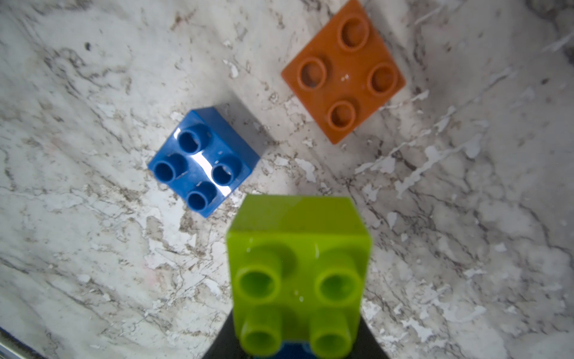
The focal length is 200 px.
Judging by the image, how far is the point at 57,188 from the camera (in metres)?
0.109

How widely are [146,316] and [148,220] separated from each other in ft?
0.252

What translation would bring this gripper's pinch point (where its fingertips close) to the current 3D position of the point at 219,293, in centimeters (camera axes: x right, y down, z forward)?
(-4.6, 2.0, 3.6)

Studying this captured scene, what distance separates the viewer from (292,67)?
0.068 metres

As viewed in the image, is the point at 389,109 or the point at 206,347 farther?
the point at 206,347

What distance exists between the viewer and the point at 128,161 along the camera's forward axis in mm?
102

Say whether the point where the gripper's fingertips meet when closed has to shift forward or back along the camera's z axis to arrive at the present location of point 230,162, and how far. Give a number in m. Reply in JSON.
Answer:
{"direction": "back", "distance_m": 0.017}

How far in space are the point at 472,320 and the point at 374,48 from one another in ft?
0.562

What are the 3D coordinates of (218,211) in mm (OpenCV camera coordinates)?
(-38, 17, 110)

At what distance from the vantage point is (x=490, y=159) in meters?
0.095

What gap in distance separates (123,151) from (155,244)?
5.3 cm

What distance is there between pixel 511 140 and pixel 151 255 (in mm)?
198

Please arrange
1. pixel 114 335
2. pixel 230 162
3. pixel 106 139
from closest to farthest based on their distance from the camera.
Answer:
pixel 230 162, pixel 106 139, pixel 114 335

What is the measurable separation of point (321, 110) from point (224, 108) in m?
0.046

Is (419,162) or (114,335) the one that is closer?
(419,162)

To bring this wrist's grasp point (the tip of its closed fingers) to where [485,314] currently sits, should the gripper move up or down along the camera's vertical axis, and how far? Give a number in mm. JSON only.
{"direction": "down", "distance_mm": 32}

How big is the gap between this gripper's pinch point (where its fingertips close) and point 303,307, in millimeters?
40

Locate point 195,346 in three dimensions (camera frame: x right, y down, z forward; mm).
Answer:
(-70, 117, 151)

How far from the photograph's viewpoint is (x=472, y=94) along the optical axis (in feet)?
0.283

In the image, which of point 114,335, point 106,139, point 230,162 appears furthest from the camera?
point 114,335

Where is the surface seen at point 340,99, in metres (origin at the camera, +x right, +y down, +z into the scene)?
(0.018, -0.026, 0.072)

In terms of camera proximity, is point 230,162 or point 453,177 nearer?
point 230,162

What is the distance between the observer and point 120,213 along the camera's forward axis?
113 mm

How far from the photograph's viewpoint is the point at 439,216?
10.7cm

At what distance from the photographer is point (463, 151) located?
95 millimetres

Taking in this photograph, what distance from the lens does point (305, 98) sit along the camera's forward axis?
0.071 m
